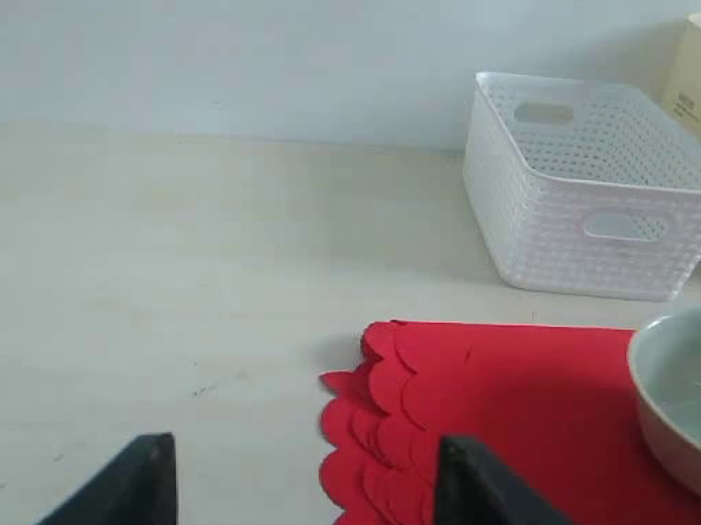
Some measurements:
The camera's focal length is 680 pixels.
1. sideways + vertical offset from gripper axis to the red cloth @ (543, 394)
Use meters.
0.133 meters right, 0.113 meters down
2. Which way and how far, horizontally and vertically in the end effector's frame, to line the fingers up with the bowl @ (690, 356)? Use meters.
0.212 meters right, 0.090 meters down
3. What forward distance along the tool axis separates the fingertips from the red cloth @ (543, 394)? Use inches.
9.6 inches
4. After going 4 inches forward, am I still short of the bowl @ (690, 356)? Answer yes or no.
yes
